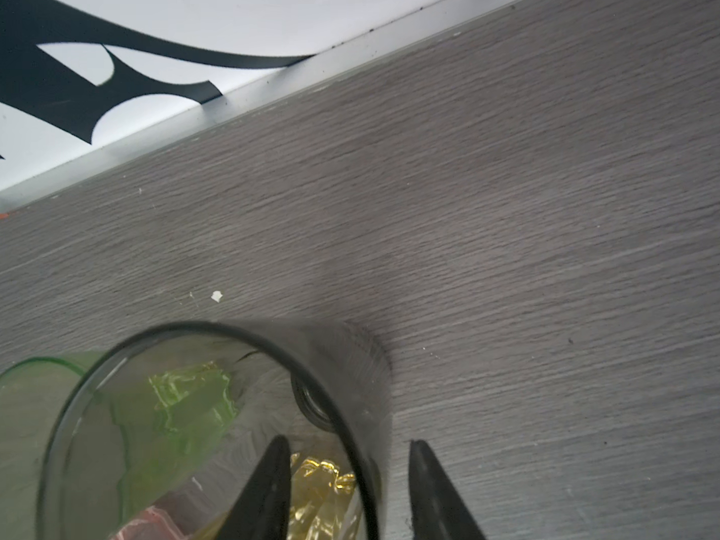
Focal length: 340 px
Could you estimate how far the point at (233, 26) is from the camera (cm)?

roughly 21.6 cm

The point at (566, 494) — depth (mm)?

roughly 186 mm

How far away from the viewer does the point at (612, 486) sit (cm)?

roughly 18.2 cm

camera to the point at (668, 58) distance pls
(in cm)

roughly 19.5 cm

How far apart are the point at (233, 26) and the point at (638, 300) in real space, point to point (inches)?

roughly 11.3 in

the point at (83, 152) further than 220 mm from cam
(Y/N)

Y

